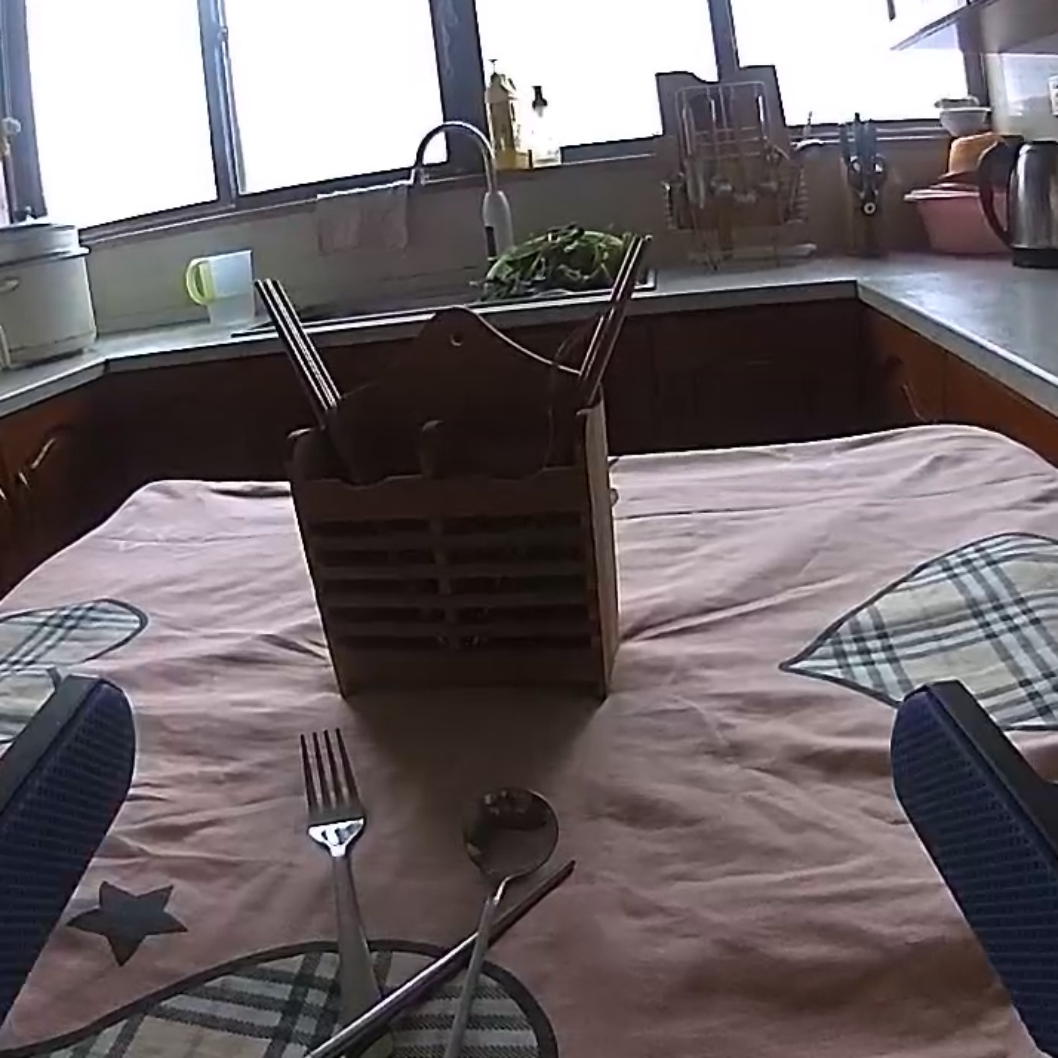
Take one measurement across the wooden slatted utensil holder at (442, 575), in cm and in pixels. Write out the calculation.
Actual span ≈ 14.8 cm
Edges: (313, 580), (612, 547)
Apparent span = √((612 − 313)² + (580 − 547)²) = 301 px
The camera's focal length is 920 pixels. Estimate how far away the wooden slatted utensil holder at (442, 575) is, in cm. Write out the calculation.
Distance from the camera = focal length × actual span / apparent span = 920 × 14.8 / 301 = 45.2 cm
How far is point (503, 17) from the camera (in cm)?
216.4
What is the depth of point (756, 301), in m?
1.479
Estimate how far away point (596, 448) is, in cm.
42.4
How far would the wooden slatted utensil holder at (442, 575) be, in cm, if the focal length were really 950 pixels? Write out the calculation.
Distance from the camera = focal length × actual span / apparent span = 950 × 14.8 / 301 = 46.7 cm
